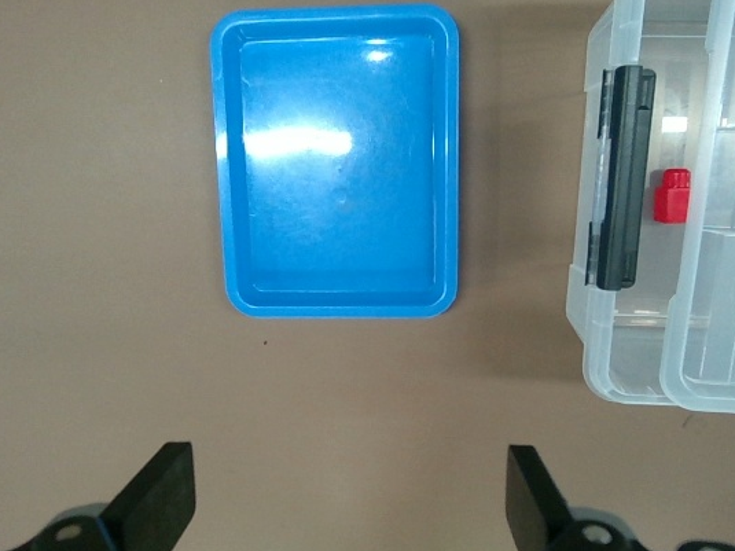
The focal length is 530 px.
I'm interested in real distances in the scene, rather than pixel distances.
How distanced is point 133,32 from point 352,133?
0.877 ft

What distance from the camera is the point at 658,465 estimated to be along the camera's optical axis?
0.640 meters

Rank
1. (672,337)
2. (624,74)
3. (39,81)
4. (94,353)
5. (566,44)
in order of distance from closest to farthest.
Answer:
(624,74)
(672,337)
(566,44)
(39,81)
(94,353)

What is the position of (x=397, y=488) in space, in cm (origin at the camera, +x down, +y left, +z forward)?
(27.1, -3.9, 67.4)

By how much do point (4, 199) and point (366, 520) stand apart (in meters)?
0.594

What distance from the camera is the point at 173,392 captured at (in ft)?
2.210

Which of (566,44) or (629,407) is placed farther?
(629,407)

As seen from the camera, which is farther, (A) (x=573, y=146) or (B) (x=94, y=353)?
(B) (x=94, y=353)

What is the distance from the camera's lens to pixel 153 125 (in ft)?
2.010

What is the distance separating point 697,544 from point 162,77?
643 mm

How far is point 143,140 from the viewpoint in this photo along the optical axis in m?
0.617

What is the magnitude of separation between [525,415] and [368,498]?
225mm

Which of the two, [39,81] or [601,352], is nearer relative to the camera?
[601,352]

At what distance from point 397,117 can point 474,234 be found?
0.157m

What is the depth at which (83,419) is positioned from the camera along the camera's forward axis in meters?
0.691

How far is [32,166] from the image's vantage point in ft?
2.076

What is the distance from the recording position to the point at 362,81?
585 millimetres

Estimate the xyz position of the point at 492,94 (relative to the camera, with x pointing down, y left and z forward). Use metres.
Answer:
(-0.198, -0.137, 0.576)

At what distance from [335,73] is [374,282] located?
238 millimetres

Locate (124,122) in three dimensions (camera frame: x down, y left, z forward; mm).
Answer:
(-175, 278, 615)

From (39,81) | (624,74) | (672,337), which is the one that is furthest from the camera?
(39,81)

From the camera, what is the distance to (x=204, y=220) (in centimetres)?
62.9

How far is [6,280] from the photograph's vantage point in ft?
2.174
